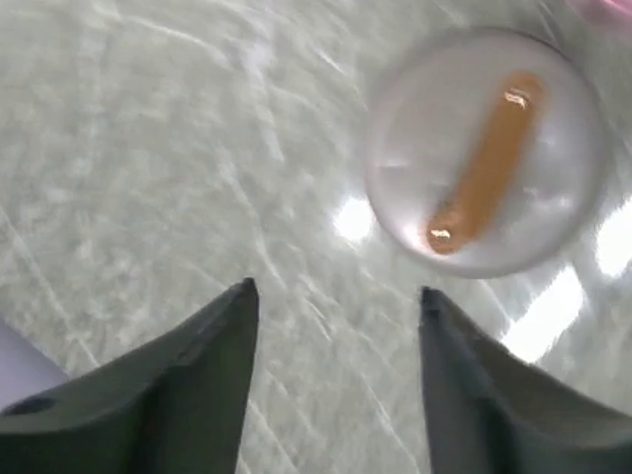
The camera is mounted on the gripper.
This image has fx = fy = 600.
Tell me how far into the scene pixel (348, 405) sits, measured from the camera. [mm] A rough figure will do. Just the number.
498

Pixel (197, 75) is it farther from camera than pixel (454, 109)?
Yep.

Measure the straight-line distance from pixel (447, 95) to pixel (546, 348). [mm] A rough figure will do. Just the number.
259

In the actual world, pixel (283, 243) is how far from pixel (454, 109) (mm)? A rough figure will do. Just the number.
259

